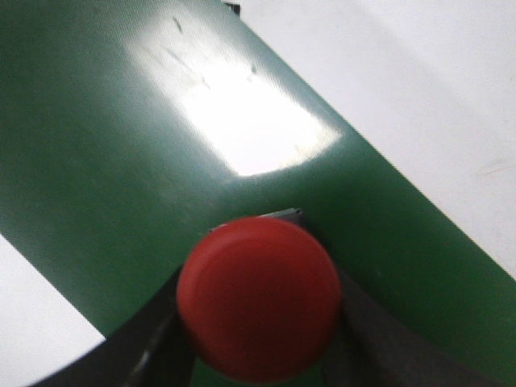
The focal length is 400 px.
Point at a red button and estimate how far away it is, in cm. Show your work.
Pixel: (259, 288)
Edges: (187, 328), (334, 270)
Size in the image = √((334 − 187)² + (328 − 270)²) = 158 px
True size ≈ 3.5 cm
Distance from the camera = focal length × true size ÷ size in the image = 400 × 3.5 ÷ 158 = 8.9 cm
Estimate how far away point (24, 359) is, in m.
0.259
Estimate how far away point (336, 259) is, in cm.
18.0
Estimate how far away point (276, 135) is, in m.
0.182
